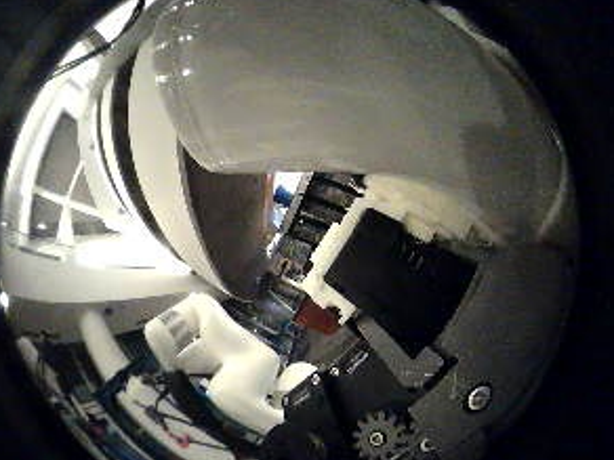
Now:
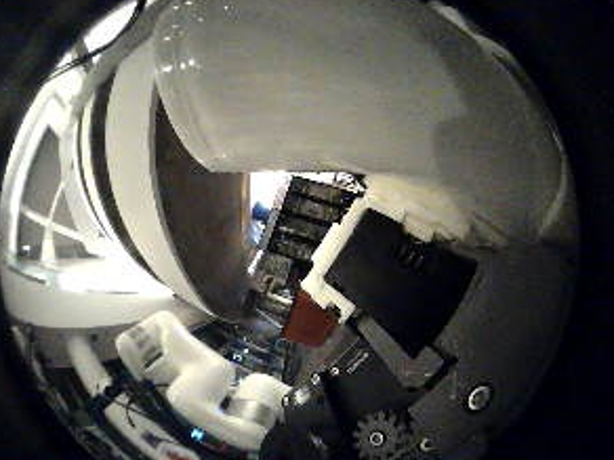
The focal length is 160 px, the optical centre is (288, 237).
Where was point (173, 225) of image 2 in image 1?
[196, 205]
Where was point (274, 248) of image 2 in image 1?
[294, 233]
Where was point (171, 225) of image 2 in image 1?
[194, 205]
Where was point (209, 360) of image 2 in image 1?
[255, 350]
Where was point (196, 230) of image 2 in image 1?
[219, 210]
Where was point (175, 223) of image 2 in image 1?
[199, 203]
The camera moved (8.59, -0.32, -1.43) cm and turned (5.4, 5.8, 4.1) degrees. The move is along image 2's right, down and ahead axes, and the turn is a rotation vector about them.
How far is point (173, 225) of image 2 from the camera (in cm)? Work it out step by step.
In image 1: (196, 205)
Lens distortion: too large to triangulate
Depth by eye: about 158.7 cm
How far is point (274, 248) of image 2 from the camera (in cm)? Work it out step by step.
In image 1: (294, 233)
Lens distortion: small
With the camera's turn undone = (294, 233) rotated by (-5.4, -5.8, -4.1) degrees = (278, 248)
Disparity in x = 278 - 274 = 4 px, too small to triangulate
Depth by eye: about 370.1 cm
